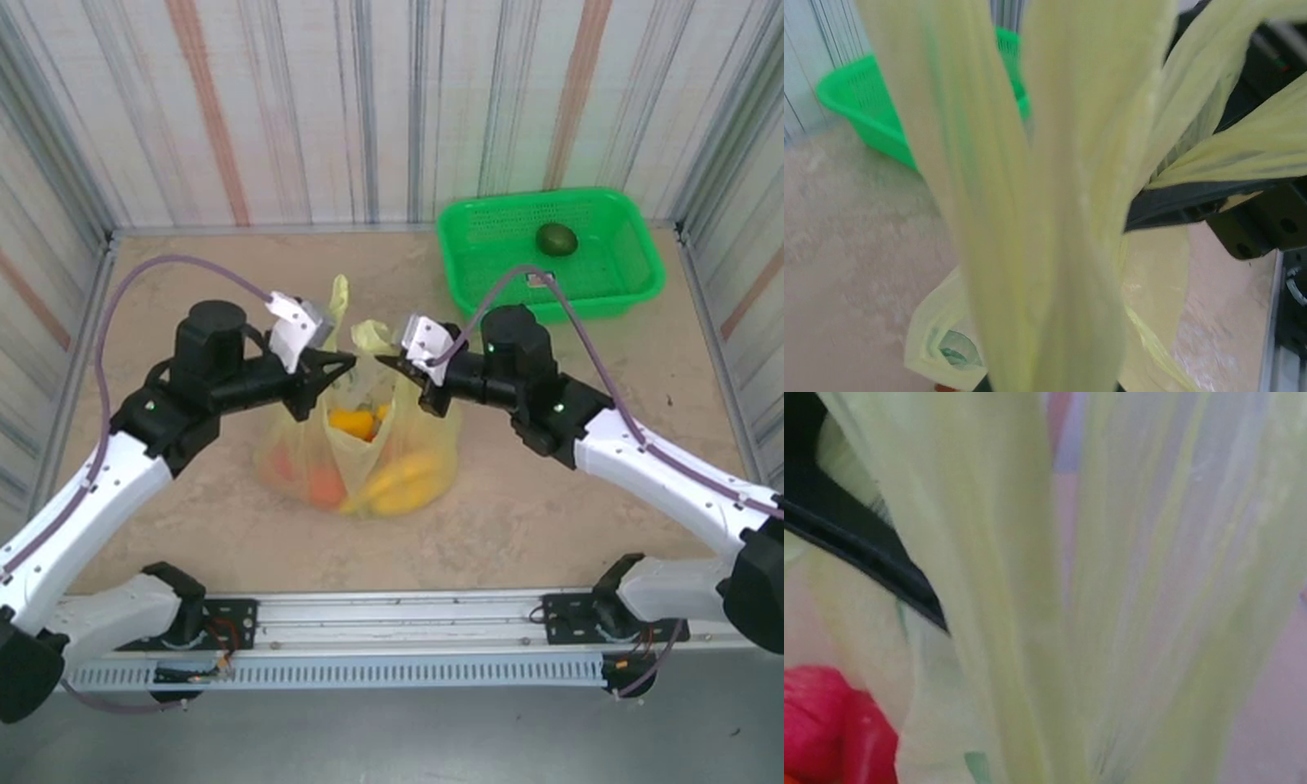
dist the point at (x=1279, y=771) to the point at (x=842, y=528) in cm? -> Going straight from the point at (x=1279, y=771) to the point at (x=842, y=528) covers 45.6 centimetres.
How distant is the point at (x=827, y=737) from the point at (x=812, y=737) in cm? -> In the real scene, the point at (x=812, y=737) and the point at (x=827, y=737) are separated by 0.5 centimetres, point to point.
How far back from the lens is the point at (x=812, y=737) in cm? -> The image puts the point at (x=812, y=737) at a depth of 20.6 centimetres.
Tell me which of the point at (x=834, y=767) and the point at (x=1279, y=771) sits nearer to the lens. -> Looking at the point at (x=834, y=767) and the point at (x=1279, y=771), what sits nearer the lens is the point at (x=834, y=767).
